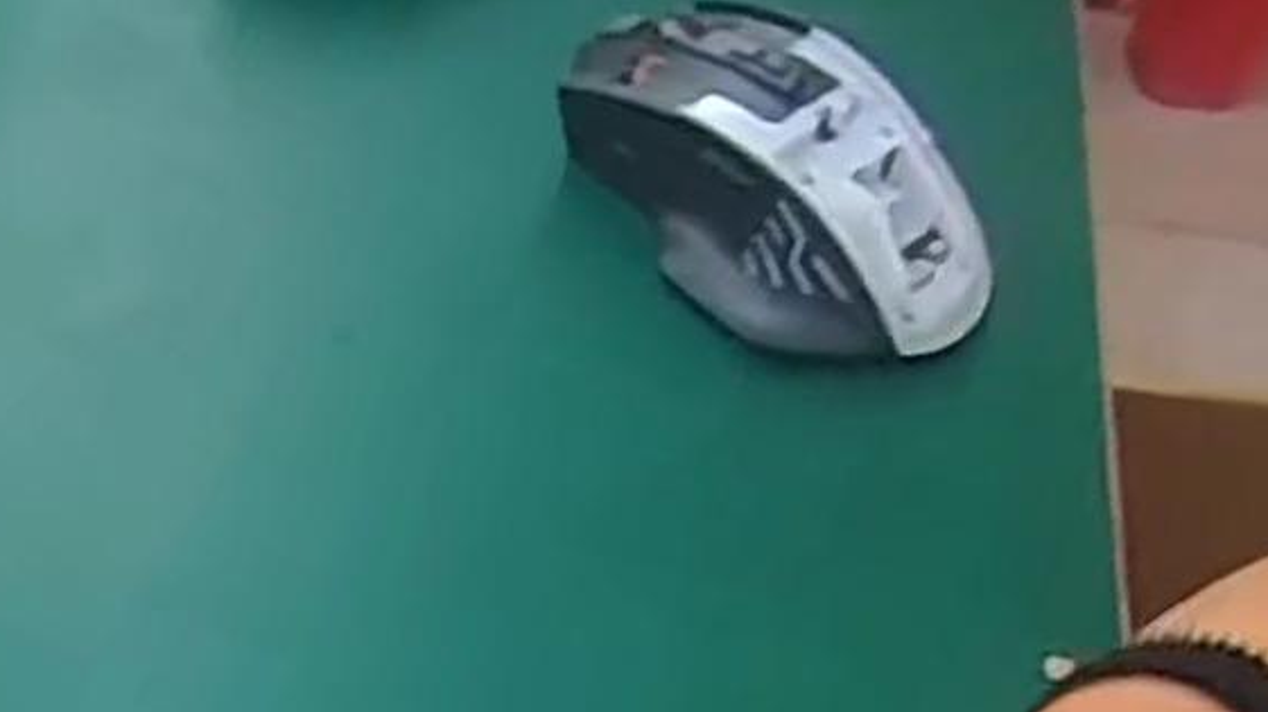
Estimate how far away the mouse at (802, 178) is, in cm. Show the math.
Edges: (653, 16), (920, 359)
Real size ≈ 10.4 cm
Size in the image = sqrt((920 - 653)^2 + (359 - 16)^2) = 435 px
Focal length ≈ 1810 px
Depth = focal length * real size / size in the image = 1810 * 10.4 / 435 = 43.3 cm
